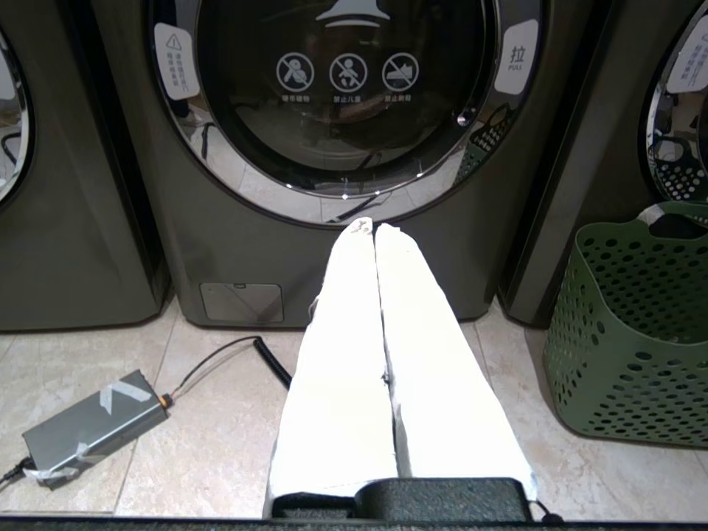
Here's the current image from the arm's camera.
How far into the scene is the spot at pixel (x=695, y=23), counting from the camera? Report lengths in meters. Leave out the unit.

0.642

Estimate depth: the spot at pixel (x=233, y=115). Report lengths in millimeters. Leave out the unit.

700

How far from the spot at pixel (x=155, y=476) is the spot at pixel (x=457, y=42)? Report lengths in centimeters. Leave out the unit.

82.4

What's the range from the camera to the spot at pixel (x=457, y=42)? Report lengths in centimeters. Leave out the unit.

66.8

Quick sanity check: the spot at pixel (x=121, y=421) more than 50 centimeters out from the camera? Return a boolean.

True

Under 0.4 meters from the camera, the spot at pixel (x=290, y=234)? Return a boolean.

False

